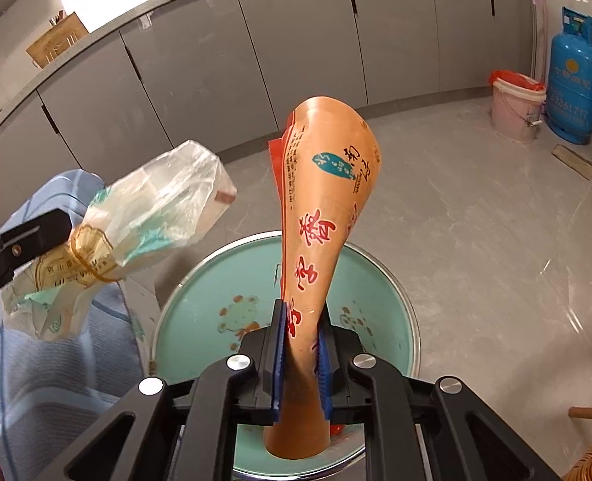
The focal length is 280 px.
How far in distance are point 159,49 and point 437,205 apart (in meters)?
1.056

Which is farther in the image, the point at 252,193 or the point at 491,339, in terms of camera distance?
the point at 252,193

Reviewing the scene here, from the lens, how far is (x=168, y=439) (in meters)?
0.055

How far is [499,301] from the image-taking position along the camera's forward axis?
0.533m

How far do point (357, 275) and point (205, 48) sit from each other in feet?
3.128

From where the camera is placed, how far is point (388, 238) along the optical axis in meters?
0.737

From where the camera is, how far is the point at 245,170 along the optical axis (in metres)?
1.098

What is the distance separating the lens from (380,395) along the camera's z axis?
0.063 m

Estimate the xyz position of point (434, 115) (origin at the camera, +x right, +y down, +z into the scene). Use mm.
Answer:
(637, -574, 1104)

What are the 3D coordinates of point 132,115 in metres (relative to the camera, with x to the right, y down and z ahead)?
(-0.621, -0.473, 0.870)

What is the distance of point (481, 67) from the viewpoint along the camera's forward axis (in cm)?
101.6

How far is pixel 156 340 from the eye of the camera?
220mm

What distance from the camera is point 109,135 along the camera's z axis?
0.888m

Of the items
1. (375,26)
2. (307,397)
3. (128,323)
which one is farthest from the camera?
(375,26)

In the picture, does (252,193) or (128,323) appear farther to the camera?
(252,193)

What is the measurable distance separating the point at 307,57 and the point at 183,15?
0.483 meters

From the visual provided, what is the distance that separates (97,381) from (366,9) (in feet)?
4.032

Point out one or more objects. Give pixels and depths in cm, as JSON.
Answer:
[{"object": "teal basin", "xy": [199, 300], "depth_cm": 27.3}, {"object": "plastic bag", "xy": [158, 199], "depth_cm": 11.8}, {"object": "long orange printed bag", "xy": [328, 194], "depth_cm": 10.7}]
